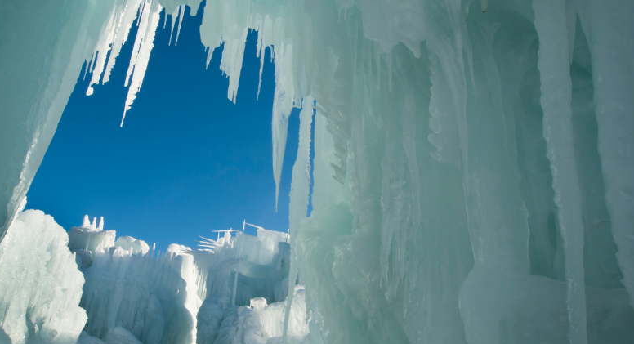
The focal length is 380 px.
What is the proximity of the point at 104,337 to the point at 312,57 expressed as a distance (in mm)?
12003

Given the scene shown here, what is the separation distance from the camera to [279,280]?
14645 millimetres

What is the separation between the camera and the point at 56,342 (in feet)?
23.8

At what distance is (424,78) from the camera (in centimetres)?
287

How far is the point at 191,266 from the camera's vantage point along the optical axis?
15120mm

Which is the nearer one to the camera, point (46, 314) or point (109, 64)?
point (109, 64)

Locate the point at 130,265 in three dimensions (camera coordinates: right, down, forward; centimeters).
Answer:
(-691, 346, 1327)

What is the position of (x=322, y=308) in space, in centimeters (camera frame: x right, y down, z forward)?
(3, 117, 325)

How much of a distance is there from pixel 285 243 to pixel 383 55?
542 inches

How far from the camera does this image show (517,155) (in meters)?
2.46

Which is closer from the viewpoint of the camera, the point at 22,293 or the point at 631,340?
the point at 631,340

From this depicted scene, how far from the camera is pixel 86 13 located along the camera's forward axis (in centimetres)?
352

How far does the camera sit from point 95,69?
4.20 meters

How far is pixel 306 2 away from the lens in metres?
2.53

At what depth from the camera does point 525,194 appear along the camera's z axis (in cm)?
239

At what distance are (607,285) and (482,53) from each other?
149 cm

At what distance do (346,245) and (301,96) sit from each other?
4.74 ft

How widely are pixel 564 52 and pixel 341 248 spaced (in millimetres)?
1870

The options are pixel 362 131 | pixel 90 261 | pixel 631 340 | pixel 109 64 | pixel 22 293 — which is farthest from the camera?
pixel 90 261

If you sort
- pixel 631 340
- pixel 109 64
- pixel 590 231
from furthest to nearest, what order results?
pixel 109 64 > pixel 590 231 > pixel 631 340

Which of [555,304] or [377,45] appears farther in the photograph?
[377,45]

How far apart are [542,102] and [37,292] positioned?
27.5 feet

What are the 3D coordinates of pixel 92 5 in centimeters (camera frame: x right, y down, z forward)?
(-219, -163, 352)
